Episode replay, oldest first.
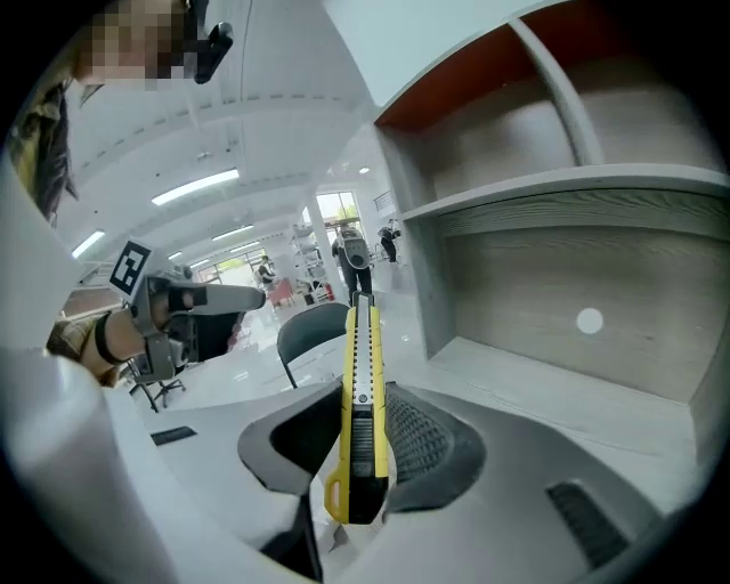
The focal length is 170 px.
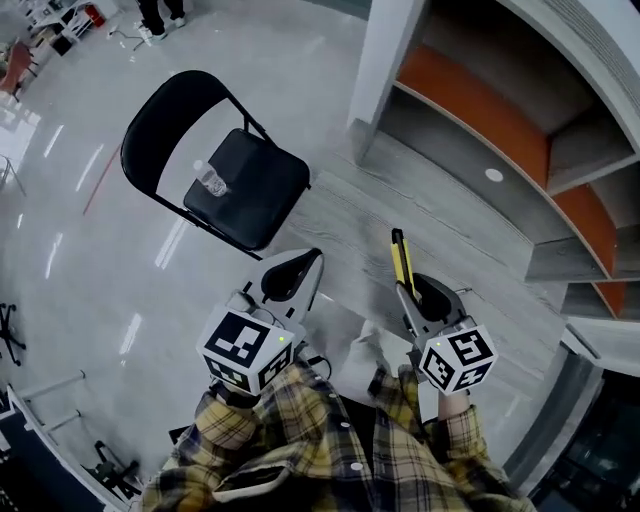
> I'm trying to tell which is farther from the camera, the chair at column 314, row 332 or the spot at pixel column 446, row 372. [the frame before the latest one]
the chair at column 314, row 332
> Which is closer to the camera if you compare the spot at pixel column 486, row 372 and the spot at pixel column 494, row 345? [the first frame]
the spot at pixel column 486, row 372
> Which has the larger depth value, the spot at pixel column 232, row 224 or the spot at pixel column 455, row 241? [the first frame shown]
the spot at pixel column 232, row 224
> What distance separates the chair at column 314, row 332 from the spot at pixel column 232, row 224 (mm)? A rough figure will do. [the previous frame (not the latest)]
about 4640 millimeters
